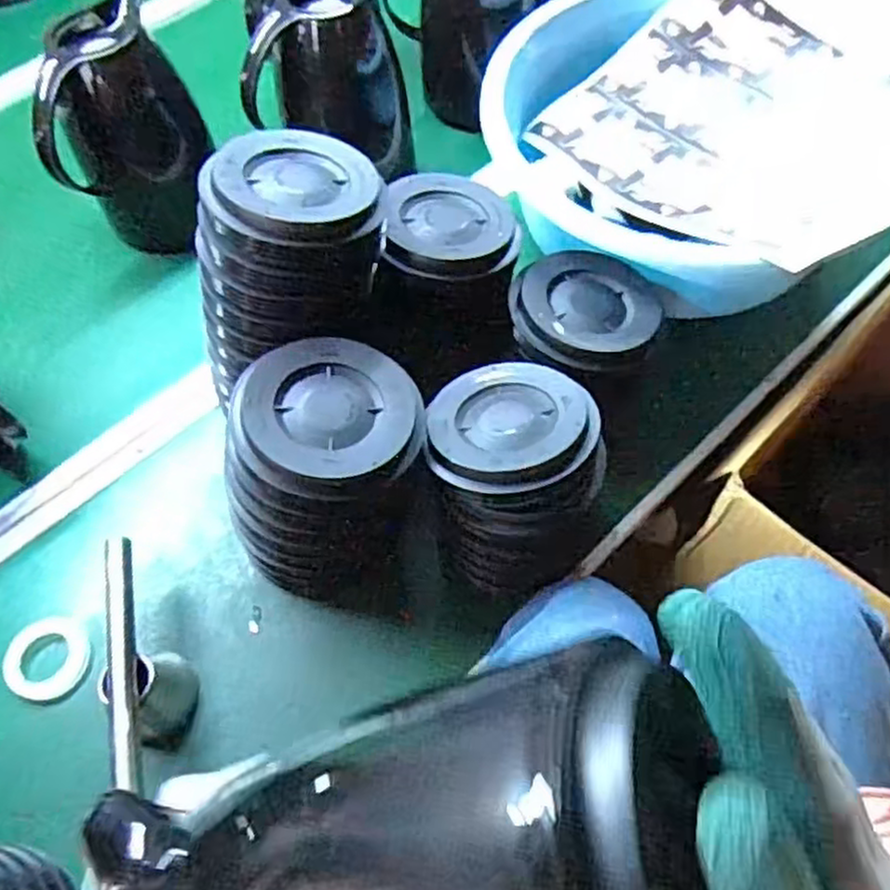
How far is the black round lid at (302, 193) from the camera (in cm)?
49.2
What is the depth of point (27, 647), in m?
0.54
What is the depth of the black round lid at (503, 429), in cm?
50.1
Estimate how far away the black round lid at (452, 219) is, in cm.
56.7
